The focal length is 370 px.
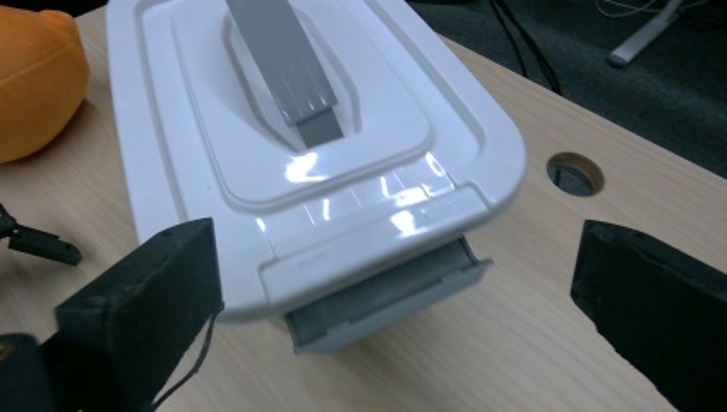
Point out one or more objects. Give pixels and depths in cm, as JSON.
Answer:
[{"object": "grey side latch", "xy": [390, 294], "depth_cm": 15.5}, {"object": "lid", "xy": [292, 136], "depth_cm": 17.2}]

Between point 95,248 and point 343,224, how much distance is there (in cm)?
24.3

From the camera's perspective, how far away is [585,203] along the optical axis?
1.015 feet

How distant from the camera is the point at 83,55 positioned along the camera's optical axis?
0.327 m

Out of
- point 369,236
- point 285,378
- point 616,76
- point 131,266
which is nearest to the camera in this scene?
point 131,266

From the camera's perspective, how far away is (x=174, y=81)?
0.190m

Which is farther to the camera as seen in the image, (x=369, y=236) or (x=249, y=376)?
(x=249, y=376)

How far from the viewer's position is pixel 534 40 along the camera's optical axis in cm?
148.9

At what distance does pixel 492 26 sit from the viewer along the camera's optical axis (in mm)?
1532

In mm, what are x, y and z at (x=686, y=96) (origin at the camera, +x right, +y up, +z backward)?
(1155, 387, -1320)

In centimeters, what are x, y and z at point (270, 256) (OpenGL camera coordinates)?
(-3.5, -1.9, -14.0)

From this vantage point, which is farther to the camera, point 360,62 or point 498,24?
point 498,24

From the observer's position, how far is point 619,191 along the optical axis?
316mm

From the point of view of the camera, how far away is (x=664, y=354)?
66 mm

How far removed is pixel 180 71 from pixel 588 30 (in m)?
1.810

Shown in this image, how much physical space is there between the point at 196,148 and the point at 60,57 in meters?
0.238

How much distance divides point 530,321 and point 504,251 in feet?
0.177

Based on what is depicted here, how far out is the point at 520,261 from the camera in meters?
0.281
